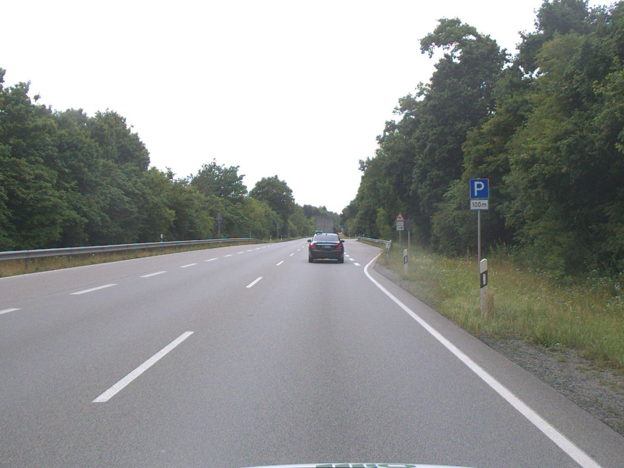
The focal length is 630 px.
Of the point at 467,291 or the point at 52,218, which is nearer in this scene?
the point at 467,291

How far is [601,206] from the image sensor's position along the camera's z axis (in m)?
18.9

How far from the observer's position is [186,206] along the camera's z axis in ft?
201

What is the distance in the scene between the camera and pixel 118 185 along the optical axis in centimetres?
4380

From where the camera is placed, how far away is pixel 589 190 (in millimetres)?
22448

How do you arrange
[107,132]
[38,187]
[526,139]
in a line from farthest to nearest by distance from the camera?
[107,132] > [38,187] > [526,139]

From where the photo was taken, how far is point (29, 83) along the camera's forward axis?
34910 mm

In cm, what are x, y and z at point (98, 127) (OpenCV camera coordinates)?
(-1480, -702, 4414)

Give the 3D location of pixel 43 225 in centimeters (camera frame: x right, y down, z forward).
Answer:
(-1347, -40, 3208)

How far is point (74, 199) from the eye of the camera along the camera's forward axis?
34701 millimetres

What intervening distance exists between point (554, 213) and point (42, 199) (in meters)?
23.8

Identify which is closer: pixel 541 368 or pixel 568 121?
pixel 541 368

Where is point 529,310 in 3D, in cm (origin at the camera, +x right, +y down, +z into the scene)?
(366, 123, 1050)

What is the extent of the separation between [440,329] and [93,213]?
29.8 m

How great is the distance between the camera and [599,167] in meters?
20.0

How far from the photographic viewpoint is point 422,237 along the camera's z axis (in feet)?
185

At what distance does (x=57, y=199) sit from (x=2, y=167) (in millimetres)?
2810

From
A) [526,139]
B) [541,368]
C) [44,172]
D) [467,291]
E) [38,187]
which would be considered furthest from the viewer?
[44,172]

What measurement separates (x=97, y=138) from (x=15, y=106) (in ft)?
34.8

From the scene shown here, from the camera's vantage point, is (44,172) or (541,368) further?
(44,172)

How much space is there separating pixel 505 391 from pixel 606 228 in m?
14.8

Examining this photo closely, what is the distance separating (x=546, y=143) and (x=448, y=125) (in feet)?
82.1

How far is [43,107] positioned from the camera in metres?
38.0
